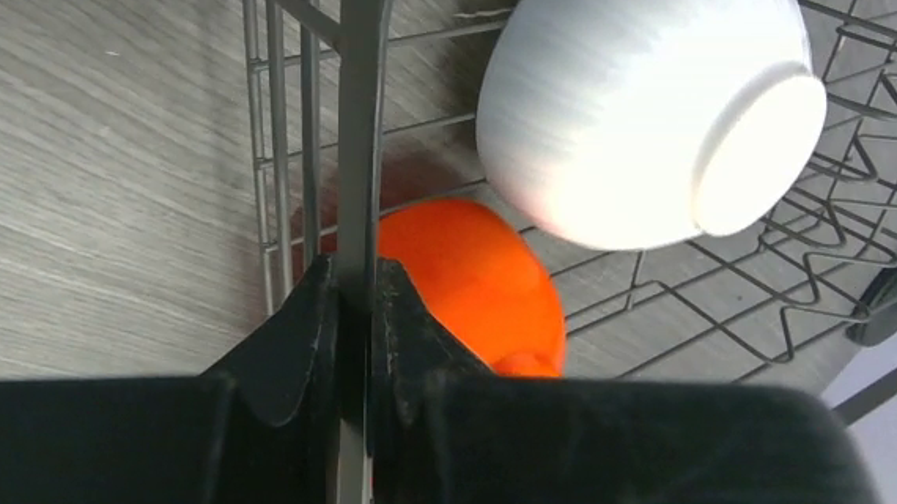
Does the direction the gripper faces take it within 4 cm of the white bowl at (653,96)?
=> No
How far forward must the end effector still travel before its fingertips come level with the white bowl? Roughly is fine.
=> 6 cm
